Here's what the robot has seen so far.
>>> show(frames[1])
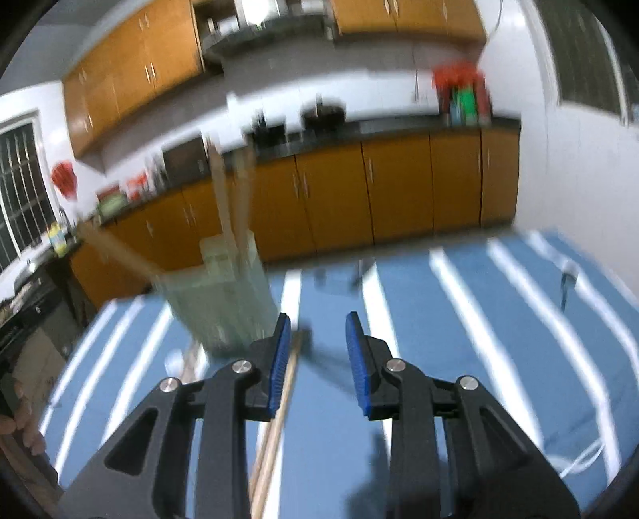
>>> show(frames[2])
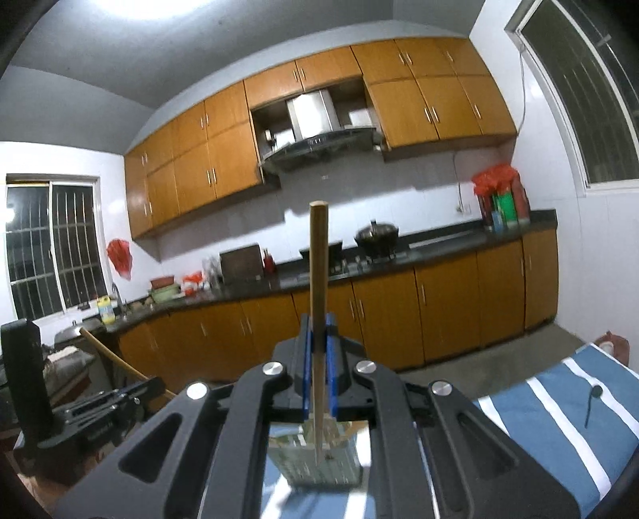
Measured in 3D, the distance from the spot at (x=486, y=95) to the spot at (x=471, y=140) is 43.9 centimeters.
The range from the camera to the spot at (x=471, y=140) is 142.7 centimeters.
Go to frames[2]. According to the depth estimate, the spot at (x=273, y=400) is 6.7 centimeters from the camera.
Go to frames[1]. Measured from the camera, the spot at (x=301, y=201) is 142.4 centimeters away.
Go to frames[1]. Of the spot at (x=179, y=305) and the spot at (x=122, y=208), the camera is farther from the spot at (x=122, y=208).
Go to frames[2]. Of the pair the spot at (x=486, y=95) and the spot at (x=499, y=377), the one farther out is the spot at (x=486, y=95).
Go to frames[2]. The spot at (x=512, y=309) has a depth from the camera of 124.5 centimeters.
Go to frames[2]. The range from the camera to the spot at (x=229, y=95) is 160.3 centimeters.
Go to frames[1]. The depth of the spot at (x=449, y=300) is 32.2 centimeters.
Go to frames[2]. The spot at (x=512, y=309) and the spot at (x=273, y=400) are 179.6 centimeters apart.
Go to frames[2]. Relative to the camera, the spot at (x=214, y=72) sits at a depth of 162.3 centimeters.
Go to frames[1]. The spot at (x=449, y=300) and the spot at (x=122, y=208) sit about 223.1 centimeters from each other.
